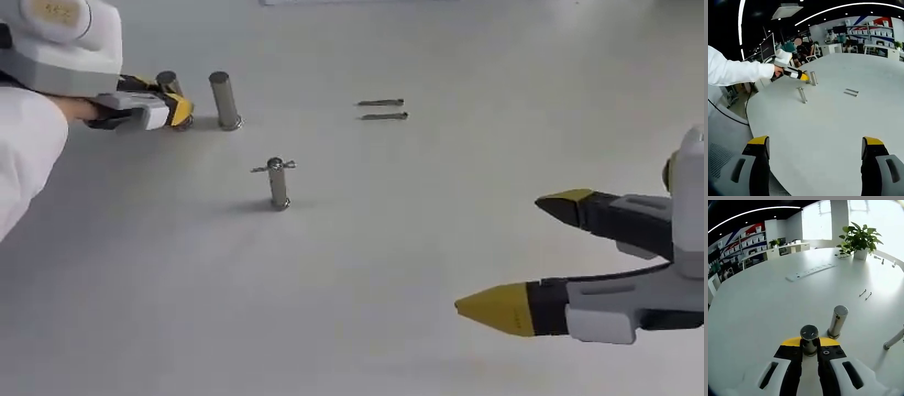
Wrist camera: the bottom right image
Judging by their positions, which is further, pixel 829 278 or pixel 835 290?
pixel 829 278

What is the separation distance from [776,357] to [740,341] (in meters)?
0.146

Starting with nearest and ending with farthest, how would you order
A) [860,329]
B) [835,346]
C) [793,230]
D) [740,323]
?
[835,346] → [860,329] → [740,323] → [793,230]

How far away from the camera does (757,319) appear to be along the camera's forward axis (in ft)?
0.594

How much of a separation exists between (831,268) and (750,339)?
1.429 ft

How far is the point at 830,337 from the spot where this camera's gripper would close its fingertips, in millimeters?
45

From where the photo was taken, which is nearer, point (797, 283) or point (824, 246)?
point (797, 283)

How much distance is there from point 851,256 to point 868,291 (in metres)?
0.646

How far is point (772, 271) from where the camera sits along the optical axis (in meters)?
0.433

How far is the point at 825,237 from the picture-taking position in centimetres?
261.7

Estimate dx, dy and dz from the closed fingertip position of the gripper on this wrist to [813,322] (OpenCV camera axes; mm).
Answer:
(9, -11, 54)

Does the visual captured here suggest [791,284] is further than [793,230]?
No

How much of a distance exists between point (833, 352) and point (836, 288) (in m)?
0.219

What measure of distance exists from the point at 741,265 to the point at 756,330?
4.477 metres

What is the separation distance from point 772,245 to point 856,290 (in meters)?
3.297

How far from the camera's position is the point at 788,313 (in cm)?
19.2

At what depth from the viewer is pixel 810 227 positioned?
9.186 feet

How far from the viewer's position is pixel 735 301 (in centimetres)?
24.8

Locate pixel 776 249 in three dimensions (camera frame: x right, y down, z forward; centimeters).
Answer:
(-93.3, -155.2, 232.4)

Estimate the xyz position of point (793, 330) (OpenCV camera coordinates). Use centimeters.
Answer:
(-2.4, 6.2, 15.8)

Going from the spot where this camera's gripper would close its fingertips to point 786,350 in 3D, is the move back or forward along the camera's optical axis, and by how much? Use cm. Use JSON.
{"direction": "back", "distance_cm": 4.2}

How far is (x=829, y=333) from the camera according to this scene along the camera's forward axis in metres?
0.140

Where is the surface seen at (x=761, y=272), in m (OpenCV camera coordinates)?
(-0.264, -0.151, 0.446)

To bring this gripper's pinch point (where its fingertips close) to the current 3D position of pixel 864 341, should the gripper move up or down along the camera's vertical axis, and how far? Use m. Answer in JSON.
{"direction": "down", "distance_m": 0.021}

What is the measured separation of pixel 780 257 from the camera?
2.428 feet

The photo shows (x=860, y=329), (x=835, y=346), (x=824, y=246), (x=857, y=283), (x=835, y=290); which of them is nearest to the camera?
(x=835, y=346)

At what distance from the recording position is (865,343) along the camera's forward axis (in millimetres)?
116
